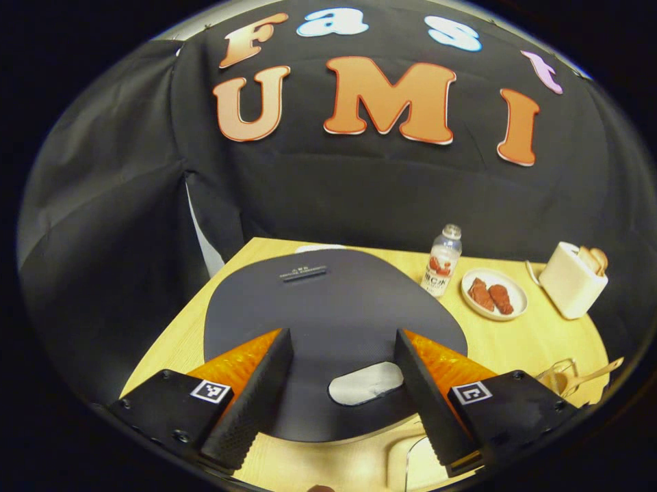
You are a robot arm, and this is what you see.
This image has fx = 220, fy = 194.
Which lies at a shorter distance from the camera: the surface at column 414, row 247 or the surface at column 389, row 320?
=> surface at column 389, row 320
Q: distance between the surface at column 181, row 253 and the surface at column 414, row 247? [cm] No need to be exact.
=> 95
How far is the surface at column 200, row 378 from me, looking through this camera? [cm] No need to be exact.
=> 7
